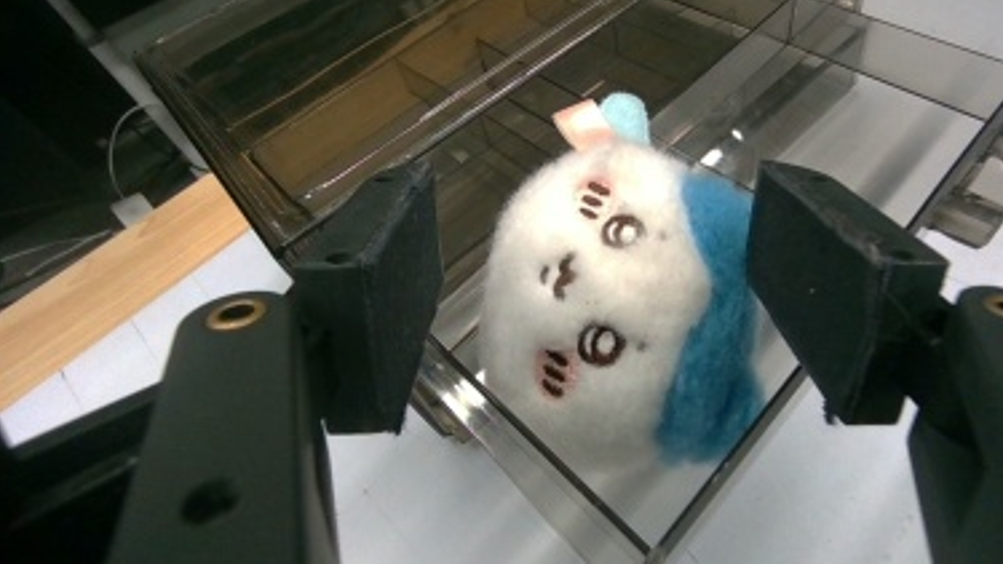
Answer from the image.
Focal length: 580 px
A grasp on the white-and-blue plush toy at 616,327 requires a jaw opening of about 5 centimeters.
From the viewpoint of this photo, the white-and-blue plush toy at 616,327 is 10 centimeters away.
